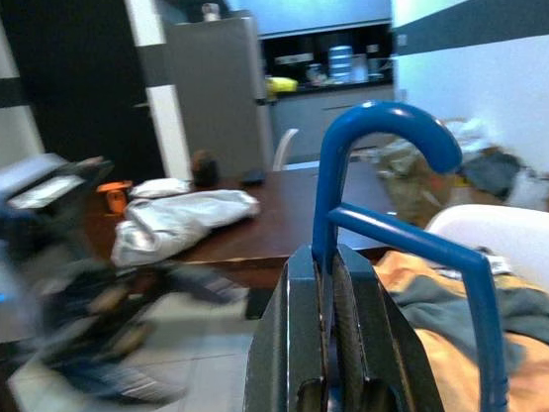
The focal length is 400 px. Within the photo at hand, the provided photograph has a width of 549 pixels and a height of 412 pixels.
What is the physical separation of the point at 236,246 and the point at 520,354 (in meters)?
0.559

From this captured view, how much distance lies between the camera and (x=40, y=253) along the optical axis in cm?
22.0

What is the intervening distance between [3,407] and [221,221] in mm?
682

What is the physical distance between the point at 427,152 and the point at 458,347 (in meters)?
0.374

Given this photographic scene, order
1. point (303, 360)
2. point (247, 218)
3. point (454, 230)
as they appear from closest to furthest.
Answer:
point (303, 360)
point (454, 230)
point (247, 218)

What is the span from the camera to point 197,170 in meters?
1.221

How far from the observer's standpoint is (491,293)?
0.081m

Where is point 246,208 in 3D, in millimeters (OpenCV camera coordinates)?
(-65, 5, 958)

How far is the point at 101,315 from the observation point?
0.226m

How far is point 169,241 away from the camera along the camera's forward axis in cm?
79.5

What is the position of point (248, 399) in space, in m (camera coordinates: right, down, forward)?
(-0.004, 0.033, 0.066)

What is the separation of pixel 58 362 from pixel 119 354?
3.1 centimetres

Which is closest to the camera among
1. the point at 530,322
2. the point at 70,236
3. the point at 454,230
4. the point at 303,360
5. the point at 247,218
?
the point at 303,360

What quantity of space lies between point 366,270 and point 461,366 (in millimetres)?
348

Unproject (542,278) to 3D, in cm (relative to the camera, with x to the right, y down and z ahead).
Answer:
(41.0, 11.1, 57.9)

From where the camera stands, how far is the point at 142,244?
0.793 metres

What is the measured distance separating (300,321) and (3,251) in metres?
0.196

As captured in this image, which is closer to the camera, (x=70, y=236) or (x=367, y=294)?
(x=367, y=294)

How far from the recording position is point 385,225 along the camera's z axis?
0.086 metres

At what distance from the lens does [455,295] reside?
481mm

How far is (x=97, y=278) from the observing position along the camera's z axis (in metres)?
0.233

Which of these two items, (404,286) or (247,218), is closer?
(404,286)
